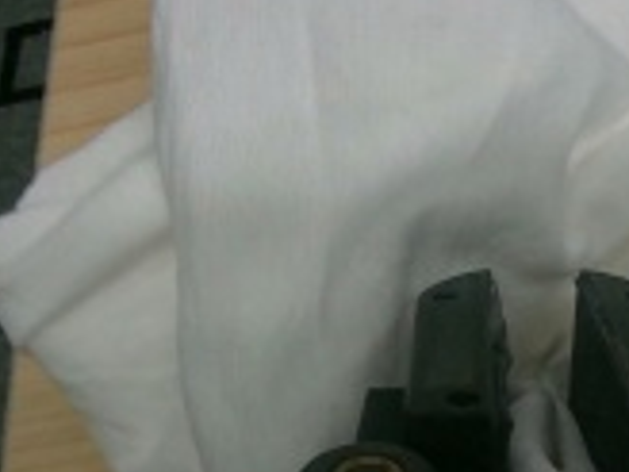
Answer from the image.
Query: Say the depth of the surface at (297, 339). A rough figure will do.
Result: 5 inches
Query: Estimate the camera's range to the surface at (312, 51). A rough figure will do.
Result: 5 inches
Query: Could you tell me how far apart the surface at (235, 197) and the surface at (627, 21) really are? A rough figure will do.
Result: 3 inches
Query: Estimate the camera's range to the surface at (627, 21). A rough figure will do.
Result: 5 inches
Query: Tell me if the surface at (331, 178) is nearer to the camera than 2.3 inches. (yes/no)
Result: no
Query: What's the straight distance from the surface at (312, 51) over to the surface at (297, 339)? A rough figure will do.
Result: 2 inches
